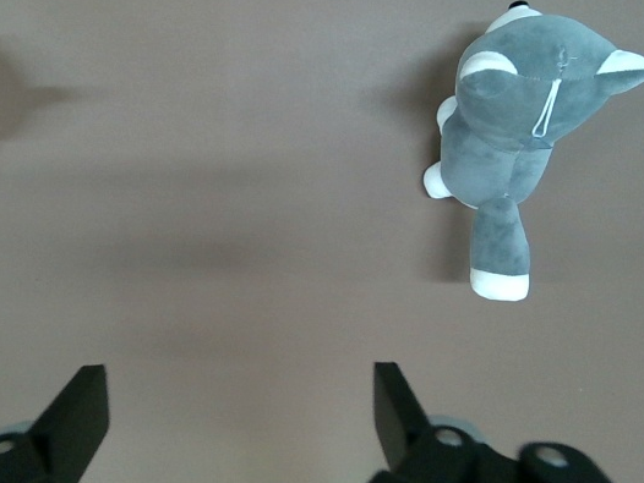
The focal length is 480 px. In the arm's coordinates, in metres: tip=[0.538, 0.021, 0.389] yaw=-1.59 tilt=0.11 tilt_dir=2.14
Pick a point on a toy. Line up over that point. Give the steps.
Toy: at (540, 71)
Going straight down, the gripper lands at: (290, 193)
Gap right in the picture: about 0.199 m
Gap up in the picture: about 0.120 m
Picture right, in the arm's axes = (cos(yaw), sin(yaw)) = (cos(-1.59), sin(-1.59)) = (-0.019, -1.000)
Picture up, in the arm's axes = (-sin(yaw), cos(yaw)) = (1.000, -0.019)
Move = gap right * picture right + gap up * picture up = 0.199 * (-0.019, -1.000) + 0.120 * (1.000, -0.019) = (0.116, -0.201) m
New position = tip + move = (0.538, 0.021) + (0.116, -0.201) = (0.654, -0.180) m
Distance to move = sqrt(0.116^2 + (-0.201)^2) = 0.232 m
Already lined up (within 0.02 m)? 0.232 >= 0.02, so no
